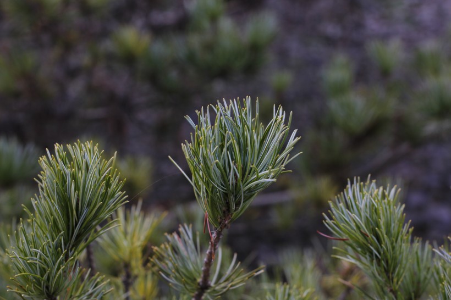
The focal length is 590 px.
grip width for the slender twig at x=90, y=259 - 0.4cm
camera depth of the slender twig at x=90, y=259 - 34.3cm
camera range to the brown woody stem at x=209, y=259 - 31.3cm
